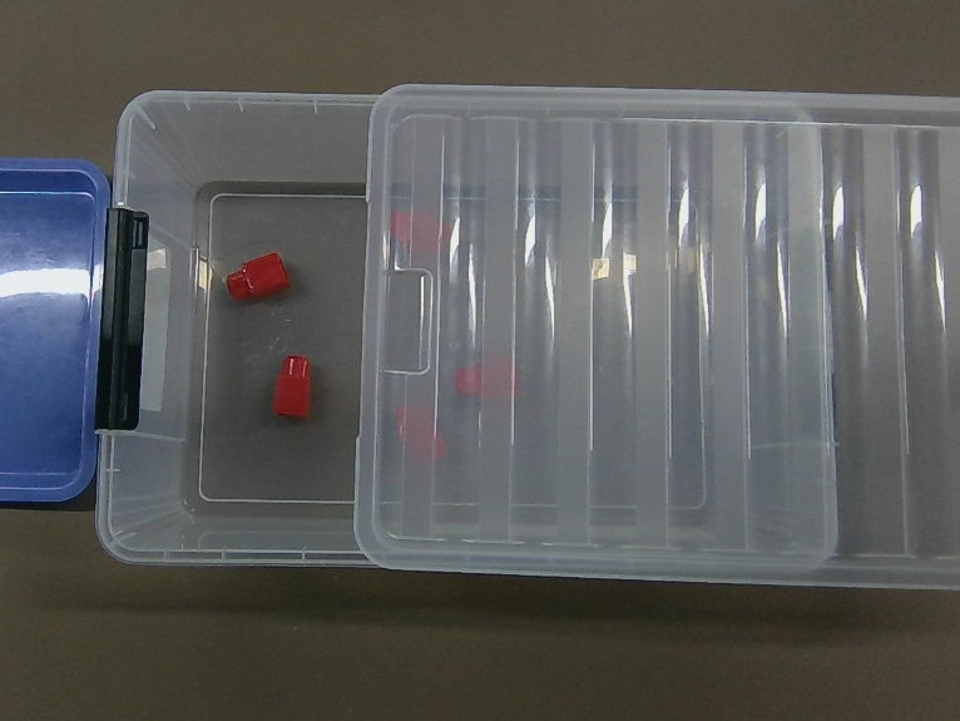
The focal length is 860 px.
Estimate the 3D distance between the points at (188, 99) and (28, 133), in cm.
16.8
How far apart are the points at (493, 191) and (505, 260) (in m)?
0.06
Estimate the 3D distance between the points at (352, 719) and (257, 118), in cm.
60.2
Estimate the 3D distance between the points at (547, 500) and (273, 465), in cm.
29.2
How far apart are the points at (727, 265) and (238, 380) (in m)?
0.46
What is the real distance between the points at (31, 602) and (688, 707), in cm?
63.5
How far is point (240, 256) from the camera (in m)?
0.87
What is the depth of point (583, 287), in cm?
68.3
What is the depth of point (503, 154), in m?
0.70
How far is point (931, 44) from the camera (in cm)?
88.6
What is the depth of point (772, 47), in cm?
88.8
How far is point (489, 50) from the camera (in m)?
0.89
